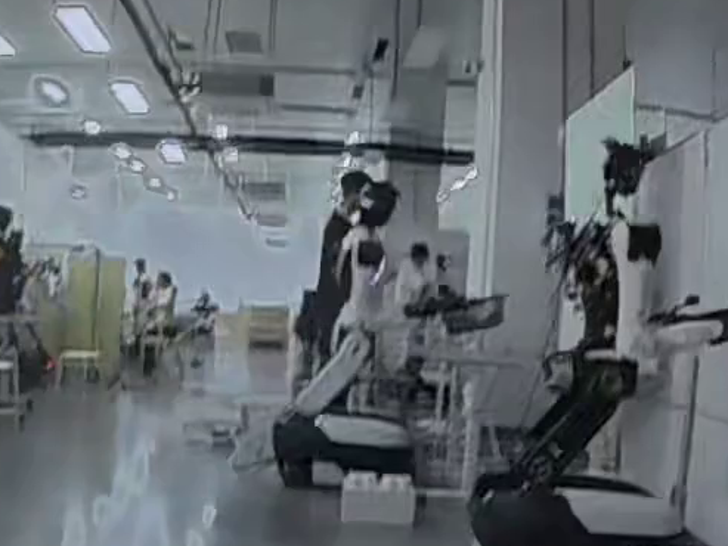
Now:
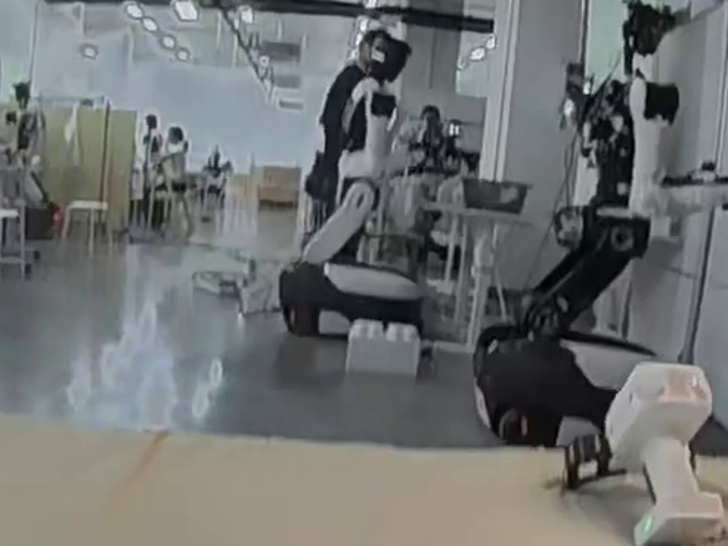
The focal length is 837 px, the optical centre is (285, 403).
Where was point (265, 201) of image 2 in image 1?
[254, 342]
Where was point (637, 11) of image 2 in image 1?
[616, 151]
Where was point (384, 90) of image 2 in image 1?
[372, 238]
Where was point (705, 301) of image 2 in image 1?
[695, 432]
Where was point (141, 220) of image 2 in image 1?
[132, 367]
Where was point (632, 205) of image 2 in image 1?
[620, 348]
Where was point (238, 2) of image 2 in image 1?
[223, 143]
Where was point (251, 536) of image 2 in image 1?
out of view
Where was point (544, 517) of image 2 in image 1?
out of view
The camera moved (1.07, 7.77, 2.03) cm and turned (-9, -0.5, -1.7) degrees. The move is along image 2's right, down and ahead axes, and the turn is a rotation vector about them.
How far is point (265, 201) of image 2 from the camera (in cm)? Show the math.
Match in image 1: (254, 342)
Lens distortion: small
Corrected for the turn = (254, 342) rotated by (9, 0.5, 1.7) degrees = (265, 206)
Parallax in y = 206 - 201 = 5 px, too small to triangulate
Depth by eye ≈ 655.7 cm
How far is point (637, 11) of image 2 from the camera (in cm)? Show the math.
Match in image 1: (616, 151)
Lens distortion: too large to triangulate
Depth by eye ≈ 240.7 cm
